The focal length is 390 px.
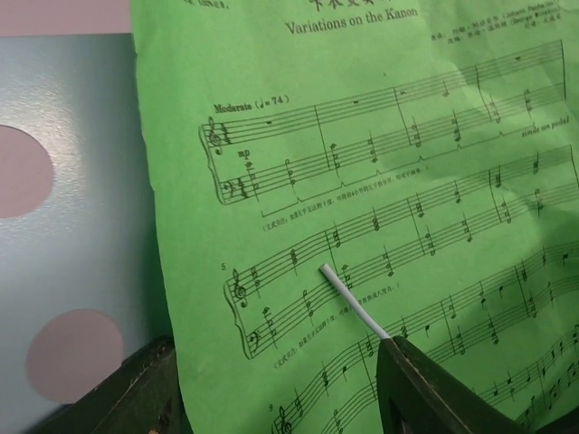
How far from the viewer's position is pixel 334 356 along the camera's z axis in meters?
0.131

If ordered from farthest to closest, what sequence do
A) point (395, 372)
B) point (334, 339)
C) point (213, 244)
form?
point (334, 339), point (213, 244), point (395, 372)

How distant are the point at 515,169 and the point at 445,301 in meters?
0.064

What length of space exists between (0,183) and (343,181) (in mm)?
97

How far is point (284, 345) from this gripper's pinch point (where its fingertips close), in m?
0.022

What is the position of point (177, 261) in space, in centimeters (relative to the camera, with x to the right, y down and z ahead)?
(-2.9, 1.1, 9.9)

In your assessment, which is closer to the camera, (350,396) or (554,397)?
(350,396)

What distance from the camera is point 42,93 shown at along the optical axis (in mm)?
86

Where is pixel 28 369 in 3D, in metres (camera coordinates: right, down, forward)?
(-0.055, 0.032, 0.080)

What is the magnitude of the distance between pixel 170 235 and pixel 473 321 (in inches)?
4.99

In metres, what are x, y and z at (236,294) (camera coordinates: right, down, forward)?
(-0.015, 0.021, 0.107)

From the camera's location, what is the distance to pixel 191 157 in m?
0.104

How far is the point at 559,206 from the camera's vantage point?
17.3 centimetres

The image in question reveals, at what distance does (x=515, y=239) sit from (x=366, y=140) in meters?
0.083

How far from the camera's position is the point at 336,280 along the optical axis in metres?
0.131

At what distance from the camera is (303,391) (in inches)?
4.73

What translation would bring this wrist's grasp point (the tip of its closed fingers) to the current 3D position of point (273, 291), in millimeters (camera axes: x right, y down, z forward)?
(-3, -12, 21)

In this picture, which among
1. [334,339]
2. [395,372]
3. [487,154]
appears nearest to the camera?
[395,372]

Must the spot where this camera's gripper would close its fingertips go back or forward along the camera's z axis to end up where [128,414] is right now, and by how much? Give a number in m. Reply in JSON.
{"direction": "back", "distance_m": 0.030}

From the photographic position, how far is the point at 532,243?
0.172 metres

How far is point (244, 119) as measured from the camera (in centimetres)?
11.5

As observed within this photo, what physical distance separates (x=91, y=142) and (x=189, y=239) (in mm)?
33

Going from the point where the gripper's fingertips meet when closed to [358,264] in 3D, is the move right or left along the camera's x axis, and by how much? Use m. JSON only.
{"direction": "right", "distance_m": 0.026}

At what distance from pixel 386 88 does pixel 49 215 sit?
0.115m

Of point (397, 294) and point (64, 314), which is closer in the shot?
point (64, 314)

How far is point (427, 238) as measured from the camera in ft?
0.493
